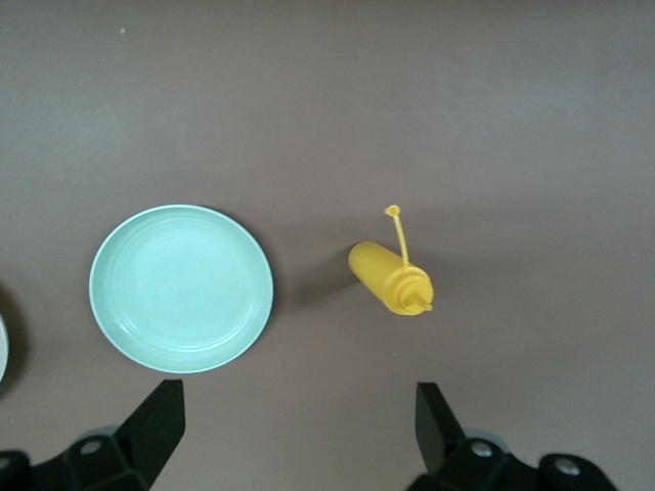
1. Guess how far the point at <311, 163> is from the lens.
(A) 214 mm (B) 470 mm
B
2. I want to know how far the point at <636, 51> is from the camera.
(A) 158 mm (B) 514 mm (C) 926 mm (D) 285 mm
B
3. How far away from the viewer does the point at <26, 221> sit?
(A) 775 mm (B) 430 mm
B
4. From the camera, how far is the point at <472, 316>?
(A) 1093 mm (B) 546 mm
B
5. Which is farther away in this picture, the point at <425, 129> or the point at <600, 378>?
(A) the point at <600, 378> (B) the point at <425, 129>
A
